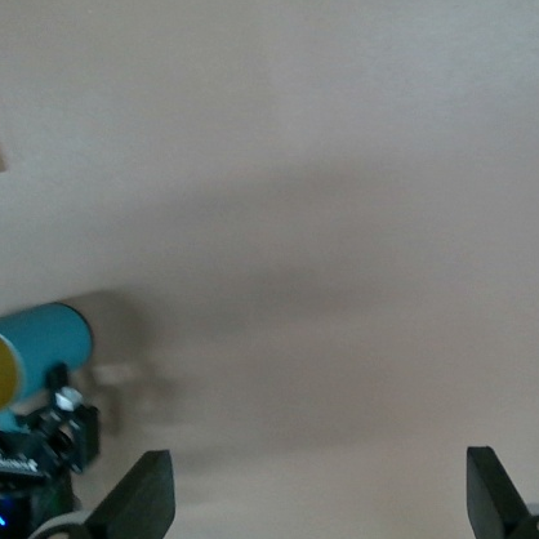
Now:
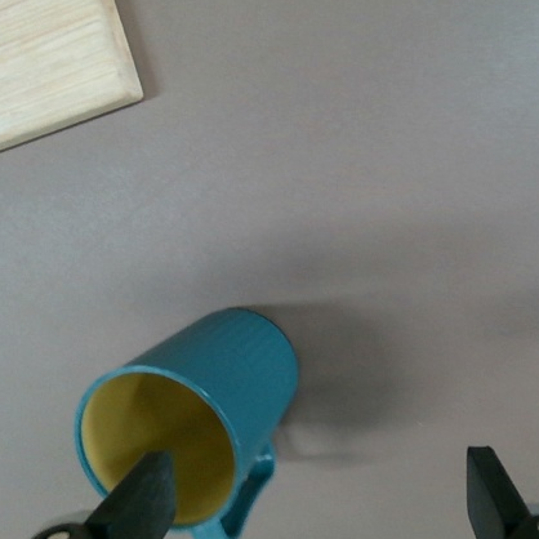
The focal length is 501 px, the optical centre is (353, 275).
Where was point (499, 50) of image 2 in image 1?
[196, 172]
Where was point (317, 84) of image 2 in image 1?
[100, 178]
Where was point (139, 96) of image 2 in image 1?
out of view
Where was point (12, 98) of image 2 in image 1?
out of view
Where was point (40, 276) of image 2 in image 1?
out of view
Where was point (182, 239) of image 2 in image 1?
[23, 256]
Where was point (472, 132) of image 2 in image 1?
[185, 212]
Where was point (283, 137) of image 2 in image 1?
[81, 204]
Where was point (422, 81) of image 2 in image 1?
[157, 183]
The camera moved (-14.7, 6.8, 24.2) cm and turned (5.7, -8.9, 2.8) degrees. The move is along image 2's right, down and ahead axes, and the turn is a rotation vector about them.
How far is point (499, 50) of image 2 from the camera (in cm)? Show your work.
In image 1: (196, 172)
Lens distortion: small
Corrected for the turn = (196, 172) rotated by (-5.7, 8.9, -2.8) degrees = (276, 231)
Parallax in x = 276 - 499 = -223 px
Pixels from centre = 276 - 353 = -77 px
Depth = (focal length * move right - pixels from centre * move ahead) / parallax = (501 * (-14.7) - (-77) * 24.2) / (-223) = (-7364.7 - (-1863.4)) / (-223) = -5501.3 / (-223) = 24.7 cm
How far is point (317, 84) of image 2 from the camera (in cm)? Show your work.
In image 1: (100, 178)
Lens distortion: small
Corrected for the turn = (100, 178) rotated by (-5.7, 8.9, -2.8) degrees = (191, 243)
Parallax in y = 243 - 84 = 159 px
Pixels from centre = 243 - 275 = -32 px
Depth = (focal length * move down - pixels from centre * move ahead) / parallax = (501 * 6.8 - (-32) * 24.2) / 159 = (3406.8 - (-774.4)) / 159 = 4181.2 / 159 = 26.3 cm
